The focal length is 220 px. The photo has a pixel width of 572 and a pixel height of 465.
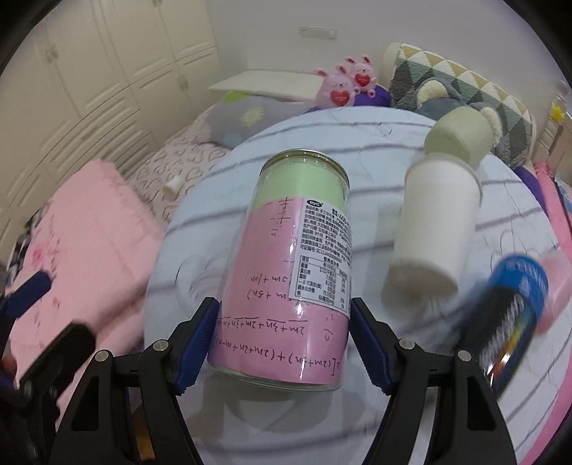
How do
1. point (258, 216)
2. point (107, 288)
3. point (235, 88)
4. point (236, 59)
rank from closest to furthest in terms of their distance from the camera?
point (258, 216) → point (107, 288) → point (235, 88) → point (236, 59)

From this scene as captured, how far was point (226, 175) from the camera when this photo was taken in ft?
0.725

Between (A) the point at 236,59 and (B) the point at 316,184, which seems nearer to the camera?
(B) the point at 316,184

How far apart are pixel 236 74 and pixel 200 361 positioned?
6.402ft

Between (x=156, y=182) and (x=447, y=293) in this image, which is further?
(x=156, y=182)

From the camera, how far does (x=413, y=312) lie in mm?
133

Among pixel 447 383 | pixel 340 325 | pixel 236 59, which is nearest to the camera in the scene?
pixel 447 383

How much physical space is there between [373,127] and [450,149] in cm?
11.4

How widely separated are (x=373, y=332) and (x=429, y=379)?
3.2cm

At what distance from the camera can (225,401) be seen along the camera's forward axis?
0.114 m

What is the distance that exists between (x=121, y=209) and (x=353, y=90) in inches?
30.65

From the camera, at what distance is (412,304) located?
136mm

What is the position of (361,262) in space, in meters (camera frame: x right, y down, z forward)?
(0.059, 0.013, 0.157)

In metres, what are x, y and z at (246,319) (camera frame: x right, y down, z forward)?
(-0.015, 0.030, 0.085)

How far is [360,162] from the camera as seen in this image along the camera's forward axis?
0.702ft

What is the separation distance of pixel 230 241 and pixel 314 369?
0.125 meters

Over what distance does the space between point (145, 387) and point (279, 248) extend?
7.7 centimetres

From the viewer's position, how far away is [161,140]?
1399mm

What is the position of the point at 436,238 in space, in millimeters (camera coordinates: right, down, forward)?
(90, -4, 106)

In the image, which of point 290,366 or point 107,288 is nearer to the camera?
point 290,366

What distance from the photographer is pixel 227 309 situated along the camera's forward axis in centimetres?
9.3

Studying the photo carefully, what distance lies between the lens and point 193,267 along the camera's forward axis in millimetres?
167

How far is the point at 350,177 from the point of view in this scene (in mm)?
203
